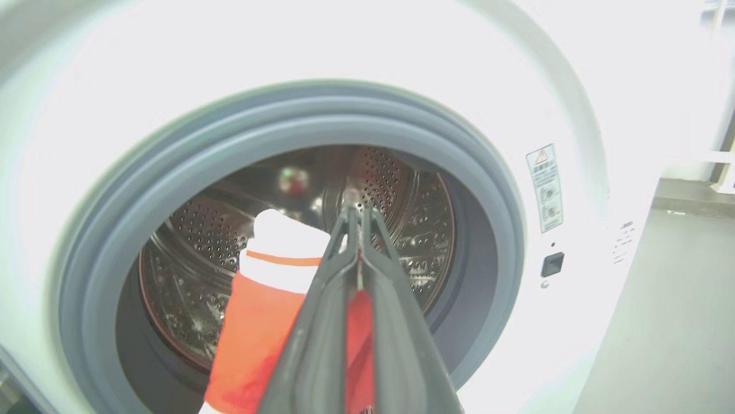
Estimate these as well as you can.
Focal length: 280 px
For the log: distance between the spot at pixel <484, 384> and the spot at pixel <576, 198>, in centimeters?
22.7 centimeters.
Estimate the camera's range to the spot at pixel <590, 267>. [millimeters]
263 millimeters.
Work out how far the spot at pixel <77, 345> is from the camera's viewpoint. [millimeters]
159 millimeters.
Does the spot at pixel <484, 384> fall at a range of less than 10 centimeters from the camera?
No.
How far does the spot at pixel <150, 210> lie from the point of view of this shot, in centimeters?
14.4 centimeters.
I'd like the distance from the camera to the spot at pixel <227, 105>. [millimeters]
139 millimeters.
